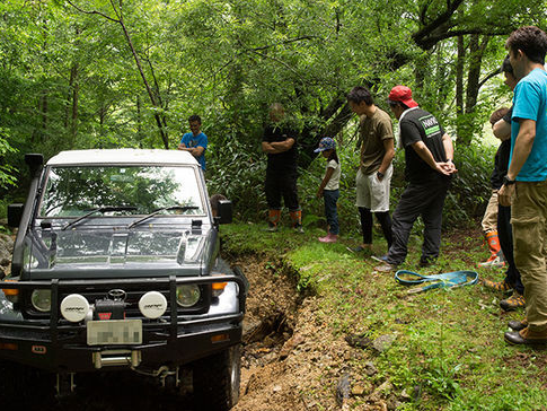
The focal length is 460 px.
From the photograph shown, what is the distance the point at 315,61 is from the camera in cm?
689

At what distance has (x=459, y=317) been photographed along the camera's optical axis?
378cm

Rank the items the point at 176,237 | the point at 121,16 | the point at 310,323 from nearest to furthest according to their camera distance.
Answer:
the point at 176,237
the point at 310,323
the point at 121,16

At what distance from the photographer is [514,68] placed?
3257 millimetres

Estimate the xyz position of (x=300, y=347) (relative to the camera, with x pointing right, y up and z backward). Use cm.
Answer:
(25, -133, -428)

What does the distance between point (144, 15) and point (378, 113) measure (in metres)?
9.03

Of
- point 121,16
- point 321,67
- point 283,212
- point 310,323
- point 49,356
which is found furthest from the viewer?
point 121,16

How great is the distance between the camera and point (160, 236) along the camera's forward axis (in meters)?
3.73

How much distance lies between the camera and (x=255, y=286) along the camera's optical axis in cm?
645

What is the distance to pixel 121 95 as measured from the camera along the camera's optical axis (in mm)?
16097

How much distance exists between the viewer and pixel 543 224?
3136mm

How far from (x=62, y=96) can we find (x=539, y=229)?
15190mm

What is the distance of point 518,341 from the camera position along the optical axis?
316 cm

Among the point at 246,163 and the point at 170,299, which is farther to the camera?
the point at 246,163

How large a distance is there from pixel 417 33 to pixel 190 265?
736cm

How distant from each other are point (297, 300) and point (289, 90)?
353 centimetres

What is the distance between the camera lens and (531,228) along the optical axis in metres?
3.11

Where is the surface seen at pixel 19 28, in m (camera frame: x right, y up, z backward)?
(-5.97, 4.14, -10.91)

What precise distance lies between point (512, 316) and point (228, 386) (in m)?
2.33

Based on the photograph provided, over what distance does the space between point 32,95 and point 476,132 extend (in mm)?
11894

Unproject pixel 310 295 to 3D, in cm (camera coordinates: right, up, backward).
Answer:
(42, -103, -524)

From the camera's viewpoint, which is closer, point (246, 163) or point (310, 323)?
point (310, 323)

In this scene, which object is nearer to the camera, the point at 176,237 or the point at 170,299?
the point at 170,299
